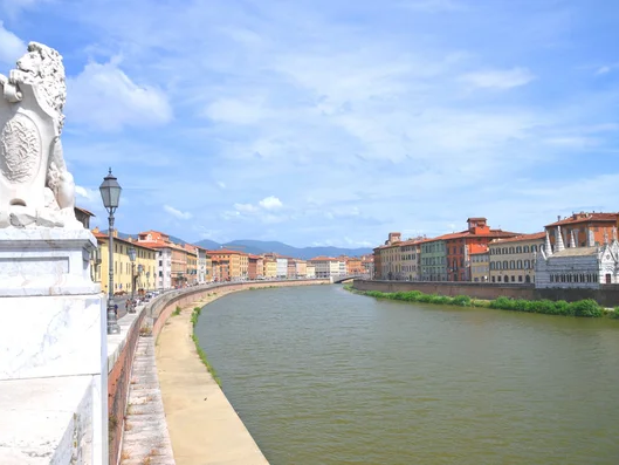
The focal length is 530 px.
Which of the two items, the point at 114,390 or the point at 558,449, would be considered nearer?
the point at 114,390

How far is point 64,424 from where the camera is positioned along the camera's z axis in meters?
2.46

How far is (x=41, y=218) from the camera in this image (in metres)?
3.90

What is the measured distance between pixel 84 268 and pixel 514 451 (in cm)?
1226

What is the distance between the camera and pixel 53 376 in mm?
3506

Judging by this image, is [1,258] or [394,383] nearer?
[1,258]

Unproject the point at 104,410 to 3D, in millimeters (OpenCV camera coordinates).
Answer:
(-1519, 1319, 3897)

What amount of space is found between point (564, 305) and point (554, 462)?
1459 inches

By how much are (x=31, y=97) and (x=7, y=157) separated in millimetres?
489

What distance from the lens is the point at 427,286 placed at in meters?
72.1

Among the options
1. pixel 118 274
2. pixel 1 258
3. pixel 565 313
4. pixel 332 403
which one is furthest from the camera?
pixel 118 274

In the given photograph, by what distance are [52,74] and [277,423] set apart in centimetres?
1257

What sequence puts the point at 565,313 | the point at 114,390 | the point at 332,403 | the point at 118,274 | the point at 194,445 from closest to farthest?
the point at 114,390
the point at 194,445
the point at 332,403
the point at 565,313
the point at 118,274

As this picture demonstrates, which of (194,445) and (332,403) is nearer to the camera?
(194,445)

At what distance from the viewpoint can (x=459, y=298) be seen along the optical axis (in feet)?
196

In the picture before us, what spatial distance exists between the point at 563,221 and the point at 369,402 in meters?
57.2

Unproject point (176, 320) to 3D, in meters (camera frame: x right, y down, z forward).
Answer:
(-10.19, 6.70, 40.24)

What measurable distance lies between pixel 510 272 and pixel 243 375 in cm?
5367

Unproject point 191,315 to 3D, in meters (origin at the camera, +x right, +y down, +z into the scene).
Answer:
(-10.11, 7.11, 45.12)

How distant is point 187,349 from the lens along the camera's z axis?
81.7ft

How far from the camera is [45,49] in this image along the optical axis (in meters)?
4.24

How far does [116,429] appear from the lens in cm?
692

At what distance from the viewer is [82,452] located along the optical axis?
3102mm
